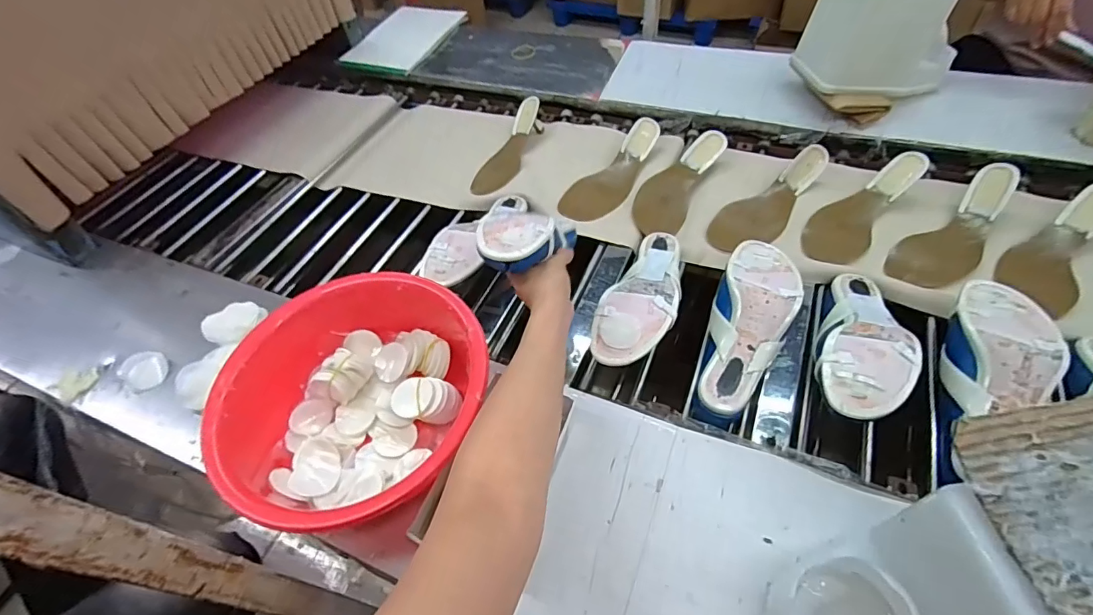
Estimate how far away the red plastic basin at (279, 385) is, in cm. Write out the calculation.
Edges: (206, 402), (482, 402)
Physical size: about 30.0 cm
Size in pixels = 482 - 206 = 276 px
Focal length: about 490 px
Depth = focal length * physical size / size in pixels = 490 * 30.0 / 276 = 53.3 cm
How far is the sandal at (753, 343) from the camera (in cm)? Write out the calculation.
Edges: (779, 249), (705, 421)
Physical size: about 23.4 cm
Size in pixels = sqrt((779 - 705)^2 + (421 - 249)^2) = 187 px
Depth = focal length * physical size / size in pixels = 490 * 23.4 / 187 = 61.3 cm
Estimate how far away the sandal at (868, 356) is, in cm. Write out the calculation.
Edges: (863, 276), (863, 420)
Physical size: about 17.3 cm
Size in pixels = 420 - 276 = 144 px
Depth = focal length * physical size / size in pixels = 490 * 17.3 / 144 = 58.9 cm
